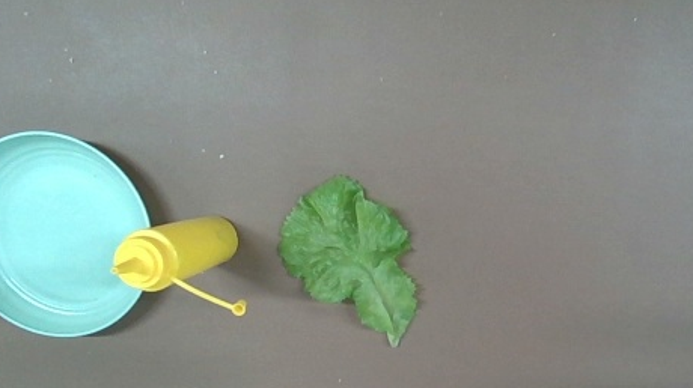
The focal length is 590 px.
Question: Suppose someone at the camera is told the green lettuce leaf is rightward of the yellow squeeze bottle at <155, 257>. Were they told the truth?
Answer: yes

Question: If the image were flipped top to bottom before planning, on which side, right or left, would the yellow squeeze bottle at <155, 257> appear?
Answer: left

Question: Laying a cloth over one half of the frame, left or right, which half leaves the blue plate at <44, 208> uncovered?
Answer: right

